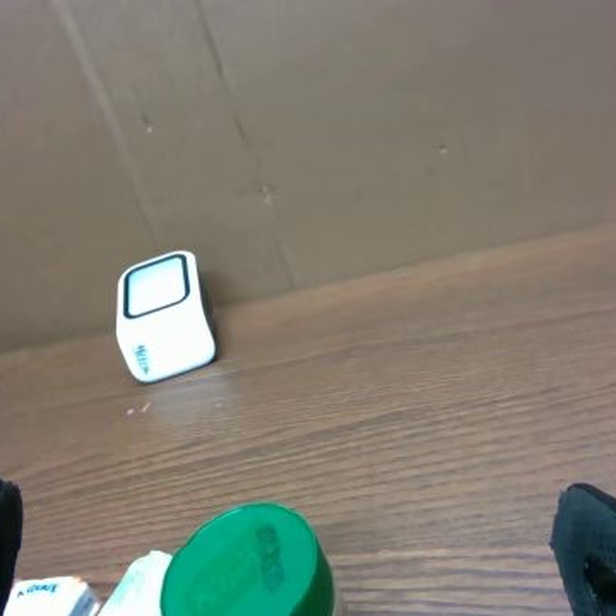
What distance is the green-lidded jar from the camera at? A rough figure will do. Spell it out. Twenty-two centimetres.
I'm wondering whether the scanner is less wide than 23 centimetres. Yes.
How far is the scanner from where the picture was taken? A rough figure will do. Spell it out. Fifty-four centimetres.
